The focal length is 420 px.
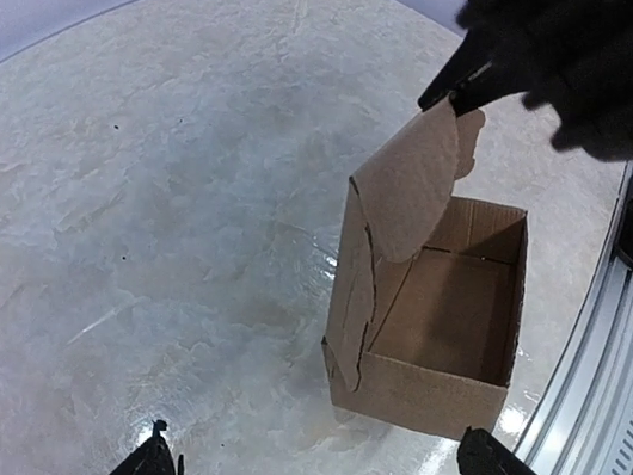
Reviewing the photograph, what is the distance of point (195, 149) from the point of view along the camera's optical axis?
378 millimetres

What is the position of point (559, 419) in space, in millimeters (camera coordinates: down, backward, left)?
(150, -288, -203)

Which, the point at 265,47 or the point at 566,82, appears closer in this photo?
the point at 566,82

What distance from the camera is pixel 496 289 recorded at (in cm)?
29.9

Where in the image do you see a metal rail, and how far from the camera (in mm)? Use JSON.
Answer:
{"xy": [609, 402], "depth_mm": 300}

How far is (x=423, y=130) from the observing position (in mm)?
129

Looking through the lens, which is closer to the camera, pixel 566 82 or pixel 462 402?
pixel 566 82

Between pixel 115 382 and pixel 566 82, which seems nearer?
pixel 566 82

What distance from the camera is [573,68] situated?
90 millimetres

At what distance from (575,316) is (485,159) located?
7.85 inches

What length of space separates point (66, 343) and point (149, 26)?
1.405 ft

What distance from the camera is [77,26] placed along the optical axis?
18.61 inches

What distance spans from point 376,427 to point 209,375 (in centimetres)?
12.0

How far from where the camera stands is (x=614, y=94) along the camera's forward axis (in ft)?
0.278

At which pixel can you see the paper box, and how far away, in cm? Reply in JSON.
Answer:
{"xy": [436, 331], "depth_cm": 27.8}

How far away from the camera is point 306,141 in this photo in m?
0.407

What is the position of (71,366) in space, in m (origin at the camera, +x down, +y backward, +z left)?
(0.090, -0.251, 0.172)

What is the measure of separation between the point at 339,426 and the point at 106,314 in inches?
7.23

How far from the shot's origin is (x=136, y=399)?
0.250 meters
